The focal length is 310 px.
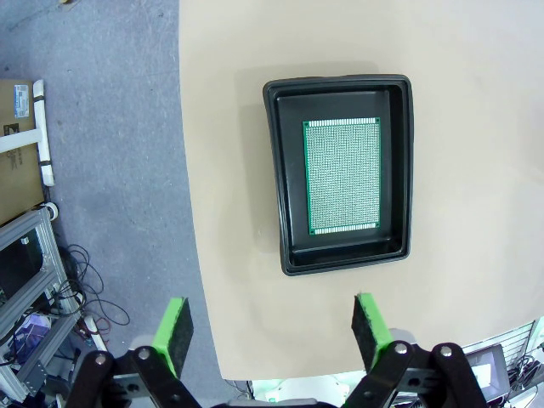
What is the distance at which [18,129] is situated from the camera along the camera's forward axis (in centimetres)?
94.4

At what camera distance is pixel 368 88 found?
26.8 centimetres

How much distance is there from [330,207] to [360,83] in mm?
130

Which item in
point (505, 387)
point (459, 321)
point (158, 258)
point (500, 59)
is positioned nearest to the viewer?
point (500, 59)

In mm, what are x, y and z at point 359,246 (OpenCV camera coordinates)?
(96, 42, 327)

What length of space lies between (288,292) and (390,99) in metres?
0.244

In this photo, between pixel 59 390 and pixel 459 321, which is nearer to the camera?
pixel 459 321

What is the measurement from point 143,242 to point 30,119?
2.596 ft

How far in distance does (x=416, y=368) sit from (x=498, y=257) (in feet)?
1.266

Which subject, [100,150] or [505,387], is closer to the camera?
[505,387]

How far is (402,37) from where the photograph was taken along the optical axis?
0.853ft

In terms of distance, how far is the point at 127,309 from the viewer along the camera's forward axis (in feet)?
4.645

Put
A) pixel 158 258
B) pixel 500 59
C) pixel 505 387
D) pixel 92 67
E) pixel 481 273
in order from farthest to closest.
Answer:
pixel 158 258, pixel 92 67, pixel 505 387, pixel 481 273, pixel 500 59

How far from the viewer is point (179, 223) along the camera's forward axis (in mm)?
1260

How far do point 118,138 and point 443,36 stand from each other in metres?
1.200

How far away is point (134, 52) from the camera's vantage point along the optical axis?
101.8 cm

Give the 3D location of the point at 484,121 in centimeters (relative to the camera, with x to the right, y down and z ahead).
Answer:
(25.0, -10.1, 29.0)

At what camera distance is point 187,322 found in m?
0.133

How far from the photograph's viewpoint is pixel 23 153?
39.42 inches

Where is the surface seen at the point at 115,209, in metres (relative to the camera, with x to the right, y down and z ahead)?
(-0.694, 0.008, 1.232)

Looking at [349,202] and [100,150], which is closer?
[349,202]

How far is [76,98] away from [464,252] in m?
1.407

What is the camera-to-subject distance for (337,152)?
0.975ft
